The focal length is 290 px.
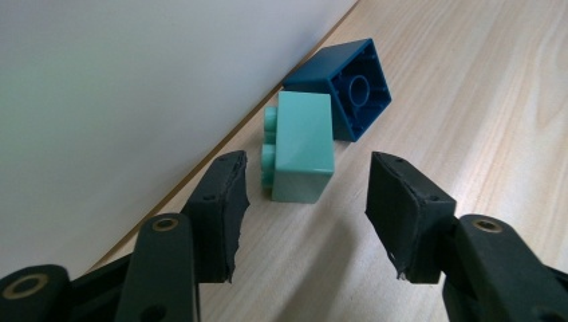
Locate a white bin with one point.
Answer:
[134, 86]

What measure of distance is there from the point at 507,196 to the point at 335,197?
7.7cm

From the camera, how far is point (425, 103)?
0.482ft

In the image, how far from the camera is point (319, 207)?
0.12m

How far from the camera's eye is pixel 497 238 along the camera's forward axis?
0.199 ft

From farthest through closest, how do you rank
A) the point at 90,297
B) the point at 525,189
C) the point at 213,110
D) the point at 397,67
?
1. the point at 397,67
2. the point at 525,189
3. the point at 213,110
4. the point at 90,297

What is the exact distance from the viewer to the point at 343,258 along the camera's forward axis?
0.11m

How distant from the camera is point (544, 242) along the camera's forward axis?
0.393 feet

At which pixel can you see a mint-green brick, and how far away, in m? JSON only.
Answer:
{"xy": [304, 144], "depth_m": 0.083}

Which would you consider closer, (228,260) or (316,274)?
(228,260)

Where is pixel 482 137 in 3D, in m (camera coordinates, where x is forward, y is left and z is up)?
(0.140, -0.097, 0.012)

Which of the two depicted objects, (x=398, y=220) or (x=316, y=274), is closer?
(x=398, y=220)

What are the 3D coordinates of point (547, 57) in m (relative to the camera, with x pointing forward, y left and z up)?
(0.169, -0.154, 0.061)

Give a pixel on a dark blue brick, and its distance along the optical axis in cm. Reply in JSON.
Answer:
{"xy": [344, 86], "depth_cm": 12.0}

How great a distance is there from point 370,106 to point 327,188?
0.142 feet

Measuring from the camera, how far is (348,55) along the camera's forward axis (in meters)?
0.12

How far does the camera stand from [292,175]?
0.08 m

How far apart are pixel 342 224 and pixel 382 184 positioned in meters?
0.04

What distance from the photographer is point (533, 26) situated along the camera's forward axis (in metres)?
0.18

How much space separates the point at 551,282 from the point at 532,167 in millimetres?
113
